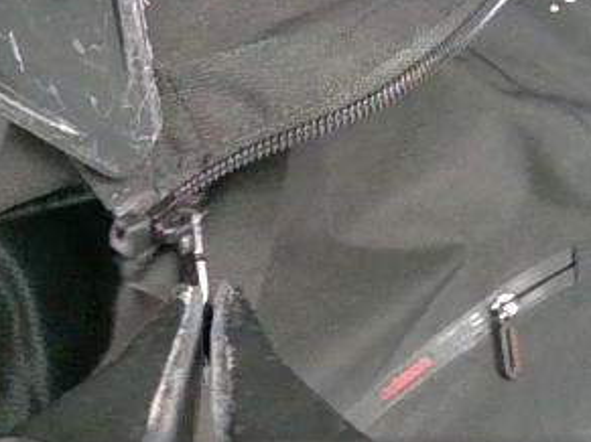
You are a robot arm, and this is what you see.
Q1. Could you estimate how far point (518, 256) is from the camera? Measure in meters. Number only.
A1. 0.367

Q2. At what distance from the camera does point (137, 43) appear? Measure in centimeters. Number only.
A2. 13.2

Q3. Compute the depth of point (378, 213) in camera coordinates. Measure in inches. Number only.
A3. 13.8

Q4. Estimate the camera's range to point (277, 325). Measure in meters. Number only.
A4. 0.330

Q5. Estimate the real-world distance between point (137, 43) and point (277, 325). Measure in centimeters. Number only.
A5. 21.1

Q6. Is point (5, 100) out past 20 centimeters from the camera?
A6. no

